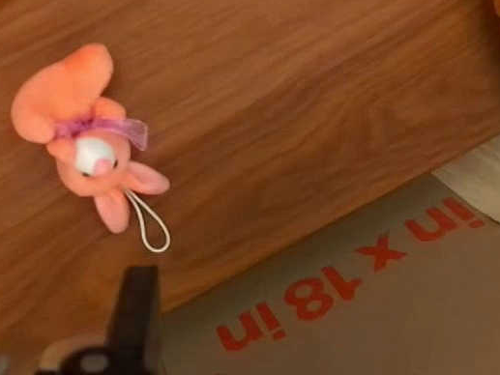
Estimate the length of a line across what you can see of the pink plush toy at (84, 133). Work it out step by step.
Physical span ≈ 8.5 cm
Edges: (49, 65), (128, 220)
Span in the image = sqrt((128 - 49)^2 + (220 - 65)^2) = 174 px
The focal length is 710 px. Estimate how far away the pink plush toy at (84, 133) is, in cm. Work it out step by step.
Distance from the camera = focal length * physical span / span in the image = 710 * 8.5 / 174 = 34.7 cm
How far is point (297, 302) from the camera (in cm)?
38.7
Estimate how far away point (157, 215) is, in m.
0.37
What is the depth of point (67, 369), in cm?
11.3
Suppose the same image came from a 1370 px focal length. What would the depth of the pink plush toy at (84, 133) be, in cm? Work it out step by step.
Distance from the camera = focal length * physical span / span in the image = 1370 * 8.5 / 174 = 66.9 cm
